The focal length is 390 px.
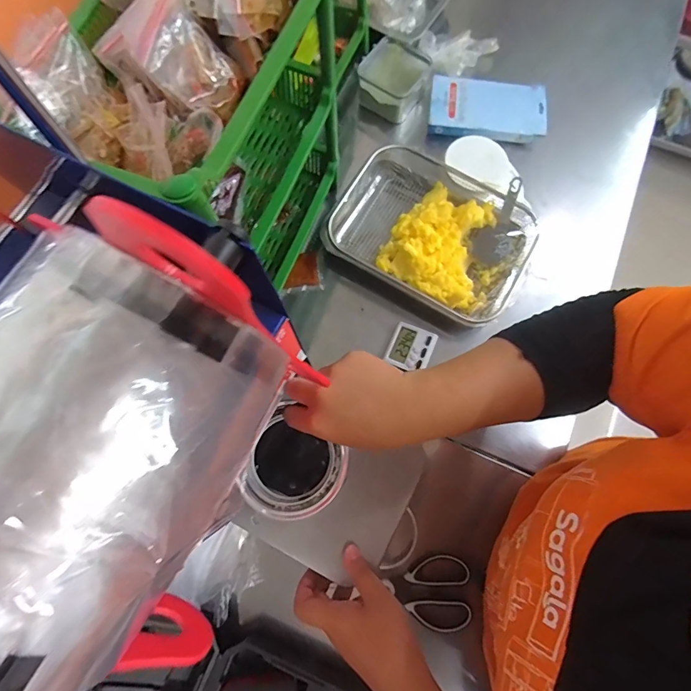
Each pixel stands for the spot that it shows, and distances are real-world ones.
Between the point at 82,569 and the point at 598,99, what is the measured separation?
1.425 meters

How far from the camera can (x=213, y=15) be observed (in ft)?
1.131

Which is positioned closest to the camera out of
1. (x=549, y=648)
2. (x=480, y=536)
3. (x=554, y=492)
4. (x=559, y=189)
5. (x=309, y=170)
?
(x=549, y=648)

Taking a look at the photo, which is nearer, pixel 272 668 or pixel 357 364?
pixel 357 364

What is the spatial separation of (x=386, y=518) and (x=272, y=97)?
55.7cm

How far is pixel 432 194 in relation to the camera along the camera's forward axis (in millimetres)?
630

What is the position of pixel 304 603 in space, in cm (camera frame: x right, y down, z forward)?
(-4.0, 25.6, 40.4)

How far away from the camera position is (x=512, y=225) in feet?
2.004

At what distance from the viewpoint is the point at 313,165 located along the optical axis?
25.40 inches

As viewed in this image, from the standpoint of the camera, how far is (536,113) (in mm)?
659

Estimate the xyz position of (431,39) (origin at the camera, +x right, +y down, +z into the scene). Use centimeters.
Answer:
(16.1, -57.2, 70.7)

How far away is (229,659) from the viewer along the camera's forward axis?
0.487 m

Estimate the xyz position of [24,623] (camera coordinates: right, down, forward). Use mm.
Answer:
(-89, 77, 114)

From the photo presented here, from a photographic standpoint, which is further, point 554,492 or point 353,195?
point 353,195

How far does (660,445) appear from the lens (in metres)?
0.278

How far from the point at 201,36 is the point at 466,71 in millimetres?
600

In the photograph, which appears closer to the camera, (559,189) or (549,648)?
(549,648)

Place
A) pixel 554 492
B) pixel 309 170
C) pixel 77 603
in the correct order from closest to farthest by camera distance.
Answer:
pixel 77 603
pixel 554 492
pixel 309 170

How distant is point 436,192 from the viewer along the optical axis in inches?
24.64

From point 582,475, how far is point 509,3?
1.357 m

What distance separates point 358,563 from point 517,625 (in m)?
0.157

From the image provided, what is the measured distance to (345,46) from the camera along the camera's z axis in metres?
0.707

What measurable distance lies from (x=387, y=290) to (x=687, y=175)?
1.671 meters
